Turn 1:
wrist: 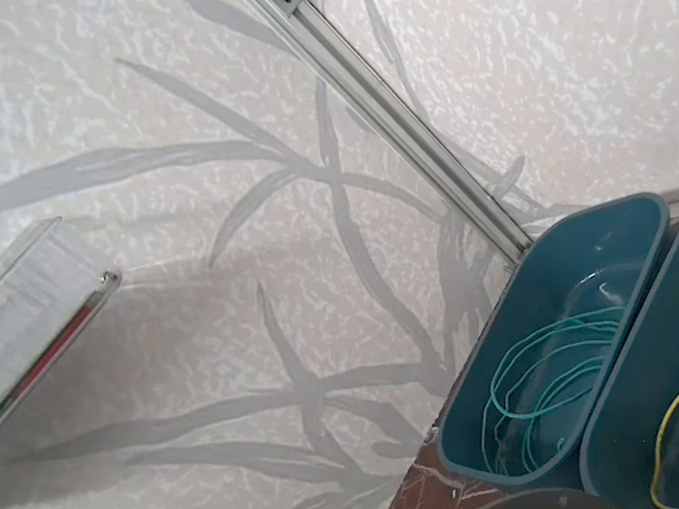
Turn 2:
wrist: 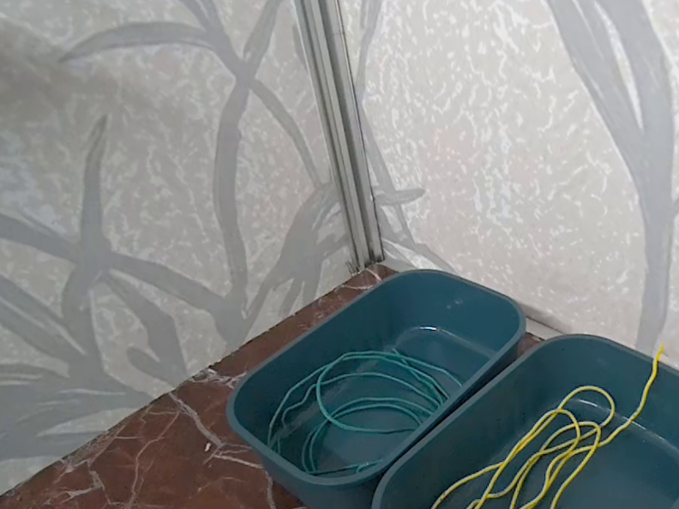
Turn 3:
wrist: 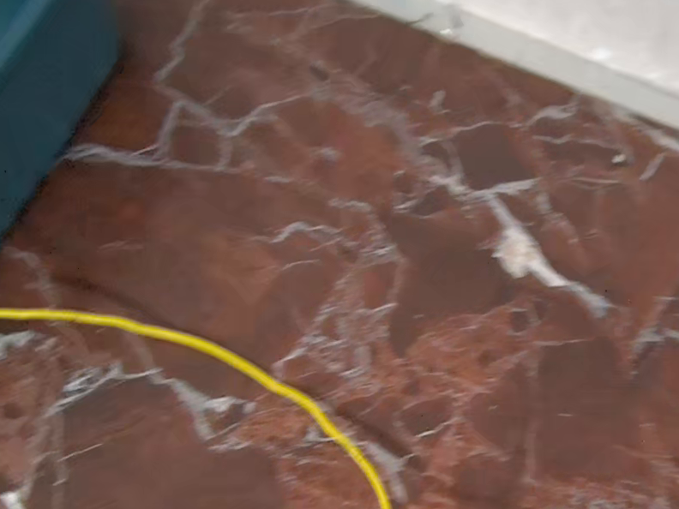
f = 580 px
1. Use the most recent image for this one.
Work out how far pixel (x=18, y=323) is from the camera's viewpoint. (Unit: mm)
294
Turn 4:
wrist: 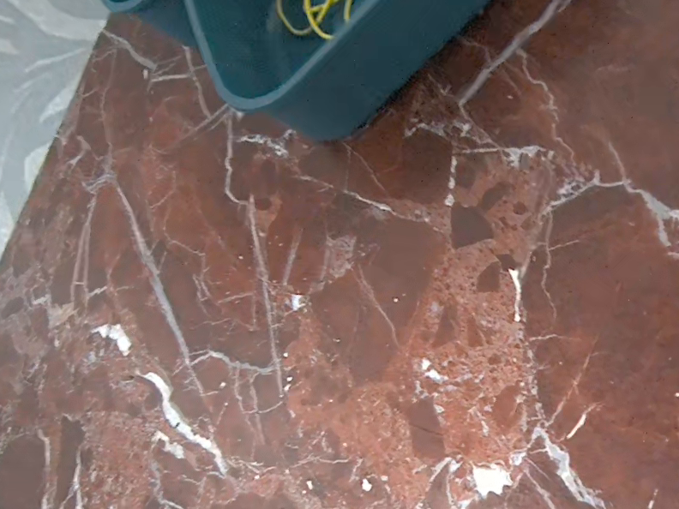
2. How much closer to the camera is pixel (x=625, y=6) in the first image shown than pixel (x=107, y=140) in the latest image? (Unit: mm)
158
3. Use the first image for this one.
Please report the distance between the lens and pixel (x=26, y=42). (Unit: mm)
607
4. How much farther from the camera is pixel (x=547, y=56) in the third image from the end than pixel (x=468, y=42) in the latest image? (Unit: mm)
131
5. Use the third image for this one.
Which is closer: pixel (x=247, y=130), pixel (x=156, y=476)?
pixel (x=156, y=476)
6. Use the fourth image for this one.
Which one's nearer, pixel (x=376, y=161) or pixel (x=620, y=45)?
pixel (x=620, y=45)
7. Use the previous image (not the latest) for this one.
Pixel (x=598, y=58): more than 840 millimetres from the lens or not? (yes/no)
No
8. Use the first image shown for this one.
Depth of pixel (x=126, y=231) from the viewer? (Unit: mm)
611
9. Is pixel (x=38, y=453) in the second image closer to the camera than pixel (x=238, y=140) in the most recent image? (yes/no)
No
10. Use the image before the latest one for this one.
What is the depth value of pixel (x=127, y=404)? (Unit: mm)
275
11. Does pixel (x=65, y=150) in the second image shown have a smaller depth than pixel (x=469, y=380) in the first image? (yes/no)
No
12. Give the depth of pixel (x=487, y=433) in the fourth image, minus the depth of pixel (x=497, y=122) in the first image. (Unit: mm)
-337
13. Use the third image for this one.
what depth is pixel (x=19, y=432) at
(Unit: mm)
275
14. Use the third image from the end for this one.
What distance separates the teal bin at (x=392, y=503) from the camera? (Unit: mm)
373
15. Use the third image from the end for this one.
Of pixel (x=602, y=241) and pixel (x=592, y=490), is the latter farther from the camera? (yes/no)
No
